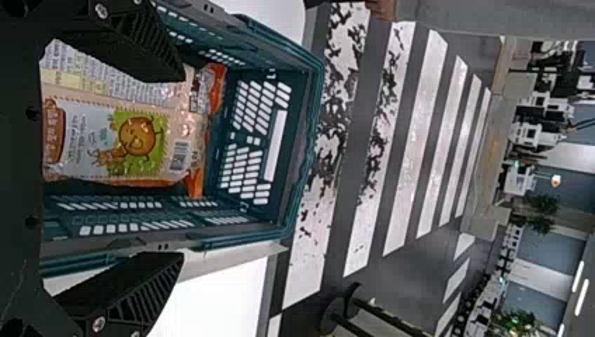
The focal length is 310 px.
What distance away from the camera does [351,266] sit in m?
2.598

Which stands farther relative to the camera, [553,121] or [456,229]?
[553,121]

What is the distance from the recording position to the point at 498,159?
630.9 centimetres

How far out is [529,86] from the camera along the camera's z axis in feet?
17.322

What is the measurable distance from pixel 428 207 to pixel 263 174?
3.939 m

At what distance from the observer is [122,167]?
29.1 cm

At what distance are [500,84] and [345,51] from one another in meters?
4.732

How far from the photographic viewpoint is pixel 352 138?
7.099ft

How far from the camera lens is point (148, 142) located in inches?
11.80

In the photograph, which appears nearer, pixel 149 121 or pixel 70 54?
pixel 70 54

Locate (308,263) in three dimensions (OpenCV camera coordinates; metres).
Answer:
(0.071, 0.658, 2.080)

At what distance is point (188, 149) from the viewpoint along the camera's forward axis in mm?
336

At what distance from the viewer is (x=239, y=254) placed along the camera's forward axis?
497 mm

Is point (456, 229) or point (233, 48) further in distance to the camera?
point (456, 229)

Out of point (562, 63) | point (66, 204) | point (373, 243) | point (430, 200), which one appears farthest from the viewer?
point (562, 63)

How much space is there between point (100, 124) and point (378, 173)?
2.481 meters

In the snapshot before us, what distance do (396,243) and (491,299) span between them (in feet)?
26.448

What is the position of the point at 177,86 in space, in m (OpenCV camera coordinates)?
(-0.126, -0.085, 0.319)

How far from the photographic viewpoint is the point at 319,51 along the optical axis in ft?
5.576

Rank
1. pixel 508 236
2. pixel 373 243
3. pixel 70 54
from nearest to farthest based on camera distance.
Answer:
pixel 70 54
pixel 373 243
pixel 508 236

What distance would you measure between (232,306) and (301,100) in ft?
1.294

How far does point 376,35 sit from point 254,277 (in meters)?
2.010

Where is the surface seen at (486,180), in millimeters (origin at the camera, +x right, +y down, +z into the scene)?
(3750, 266, 6012)
